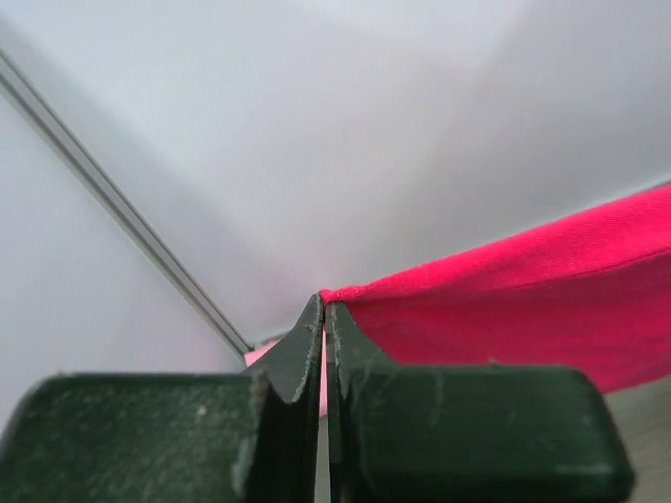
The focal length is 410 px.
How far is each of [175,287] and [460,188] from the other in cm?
58.2

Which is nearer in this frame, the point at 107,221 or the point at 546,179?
the point at 107,221

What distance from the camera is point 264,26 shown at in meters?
0.588

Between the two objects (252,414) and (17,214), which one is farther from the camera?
(17,214)

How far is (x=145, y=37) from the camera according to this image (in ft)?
1.864

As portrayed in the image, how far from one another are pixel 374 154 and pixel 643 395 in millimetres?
562

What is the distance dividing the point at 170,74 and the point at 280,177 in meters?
0.233

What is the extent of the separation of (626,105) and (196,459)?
0.971 meters

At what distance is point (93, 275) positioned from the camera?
0.566 meters

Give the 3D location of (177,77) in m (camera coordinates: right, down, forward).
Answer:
(-0.236, -0.262, 0.606)

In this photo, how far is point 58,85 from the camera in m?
0.584

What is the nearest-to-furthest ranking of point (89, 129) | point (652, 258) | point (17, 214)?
point (652, 258) → point (17, 214) → point (89, 129)

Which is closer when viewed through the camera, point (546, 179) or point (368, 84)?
point (368, 84)

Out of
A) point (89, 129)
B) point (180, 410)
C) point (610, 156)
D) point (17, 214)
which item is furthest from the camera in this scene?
point (610, 156)

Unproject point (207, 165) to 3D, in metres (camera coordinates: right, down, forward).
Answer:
(-0.218, -0.150, 0.692)

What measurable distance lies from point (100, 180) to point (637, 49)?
93.7 centimetres

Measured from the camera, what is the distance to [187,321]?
763mm

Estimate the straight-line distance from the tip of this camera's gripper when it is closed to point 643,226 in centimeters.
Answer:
12.5

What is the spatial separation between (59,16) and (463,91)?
605 millimetres

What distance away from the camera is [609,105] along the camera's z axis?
29.98 inches

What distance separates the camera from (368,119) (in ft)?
2.283

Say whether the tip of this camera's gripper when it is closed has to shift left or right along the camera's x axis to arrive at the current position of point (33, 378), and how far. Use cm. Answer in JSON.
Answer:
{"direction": "left", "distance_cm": 30.7}

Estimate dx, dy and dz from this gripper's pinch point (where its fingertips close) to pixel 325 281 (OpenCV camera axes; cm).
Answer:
(-2.0, 4.1, 73.9)

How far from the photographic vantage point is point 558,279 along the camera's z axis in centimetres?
16.1

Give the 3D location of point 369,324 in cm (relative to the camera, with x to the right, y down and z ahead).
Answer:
(1.3, 2.7, 16.1)

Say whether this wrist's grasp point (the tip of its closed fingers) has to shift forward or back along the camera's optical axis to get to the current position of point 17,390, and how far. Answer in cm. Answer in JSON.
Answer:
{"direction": "forward", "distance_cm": 24.6}

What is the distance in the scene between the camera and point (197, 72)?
60.6 cm
